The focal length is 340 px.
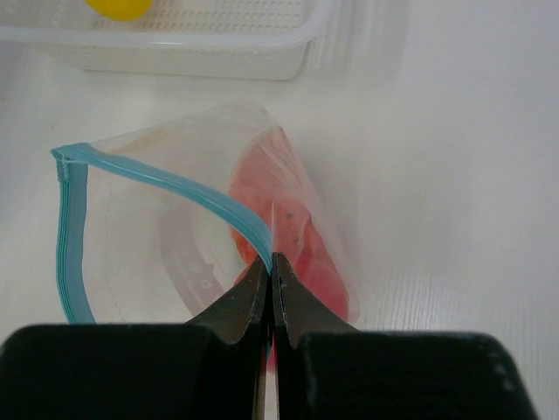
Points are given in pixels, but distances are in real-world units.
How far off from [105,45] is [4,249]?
0.252 metres

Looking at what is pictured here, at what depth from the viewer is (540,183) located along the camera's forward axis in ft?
0.989

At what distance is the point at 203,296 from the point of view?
1.042 feet

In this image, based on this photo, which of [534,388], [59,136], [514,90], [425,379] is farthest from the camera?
[59,136]

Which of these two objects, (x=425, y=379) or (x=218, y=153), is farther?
(x=218, y=153)

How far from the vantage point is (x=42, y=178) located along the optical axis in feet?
1.254

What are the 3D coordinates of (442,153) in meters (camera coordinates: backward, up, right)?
(-0.321, 0.056, 0.154)

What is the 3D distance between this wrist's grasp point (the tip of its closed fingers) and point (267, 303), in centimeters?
5.5

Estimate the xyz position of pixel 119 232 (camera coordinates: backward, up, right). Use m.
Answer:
(-0.341, -0.019, -0.161)

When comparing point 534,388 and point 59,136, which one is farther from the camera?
point 59,136

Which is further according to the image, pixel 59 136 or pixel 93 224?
pixel 59 136

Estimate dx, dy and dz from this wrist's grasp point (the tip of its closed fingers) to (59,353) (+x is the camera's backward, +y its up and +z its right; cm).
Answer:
(11.7, 0.7, -1.7)

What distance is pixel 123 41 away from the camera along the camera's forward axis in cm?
27.9

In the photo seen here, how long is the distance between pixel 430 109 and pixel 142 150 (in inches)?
11.69

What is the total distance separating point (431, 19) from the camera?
0.357 meters

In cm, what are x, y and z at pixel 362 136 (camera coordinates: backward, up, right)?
(-33.7, 7.5, 8.1)

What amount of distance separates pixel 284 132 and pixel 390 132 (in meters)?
0.105

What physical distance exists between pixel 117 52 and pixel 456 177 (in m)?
0.341

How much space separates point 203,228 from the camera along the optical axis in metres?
0.329

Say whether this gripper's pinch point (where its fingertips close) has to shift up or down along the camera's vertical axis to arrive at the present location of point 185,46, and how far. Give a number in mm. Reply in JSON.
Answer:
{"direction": "up", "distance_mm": 153}

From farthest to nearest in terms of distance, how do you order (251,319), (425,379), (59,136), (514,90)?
1. (59,136)
2. (514,90)
3. (251,319)
4. (425,379)

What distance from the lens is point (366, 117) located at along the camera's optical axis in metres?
0.341

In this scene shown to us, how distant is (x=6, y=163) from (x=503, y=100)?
0.540 metres

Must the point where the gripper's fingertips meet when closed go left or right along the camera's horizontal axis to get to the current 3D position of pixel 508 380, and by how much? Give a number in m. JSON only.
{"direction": "right", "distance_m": 0.025}

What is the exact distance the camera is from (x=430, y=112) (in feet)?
1.090

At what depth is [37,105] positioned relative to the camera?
408mm

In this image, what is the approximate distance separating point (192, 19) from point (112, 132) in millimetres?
162
